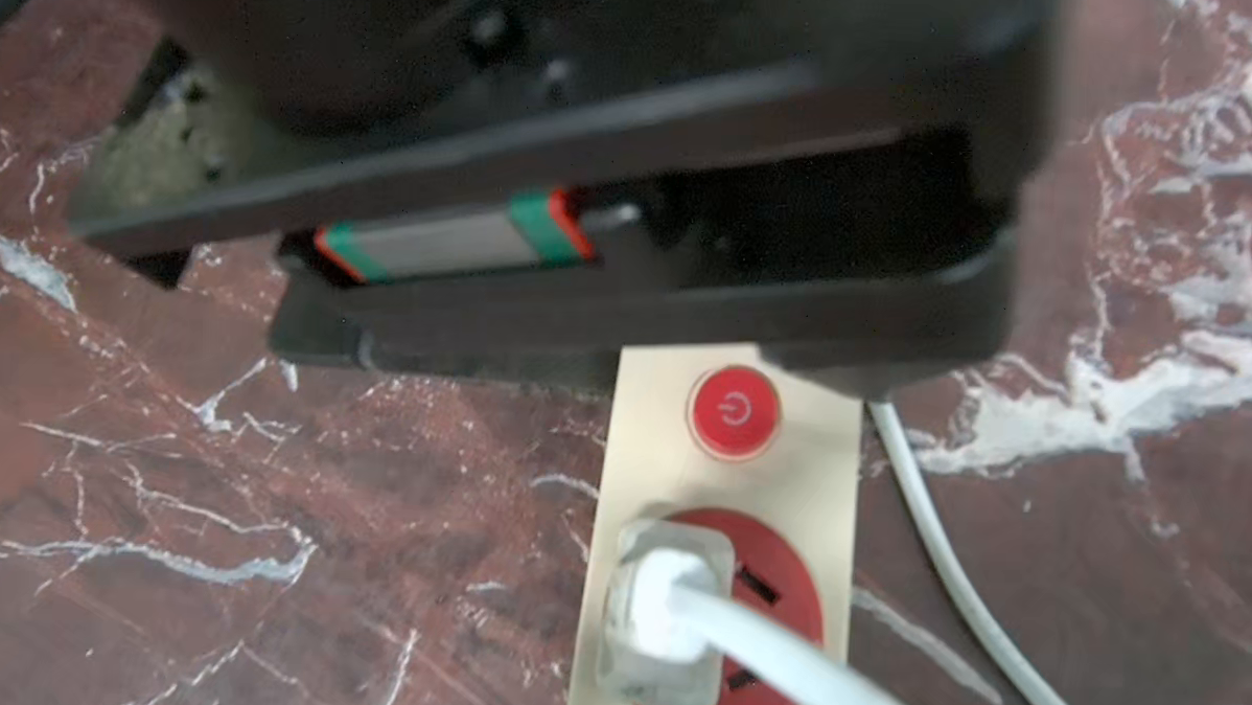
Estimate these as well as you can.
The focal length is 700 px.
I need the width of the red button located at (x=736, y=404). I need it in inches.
0.6

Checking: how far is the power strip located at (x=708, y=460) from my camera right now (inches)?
5.1

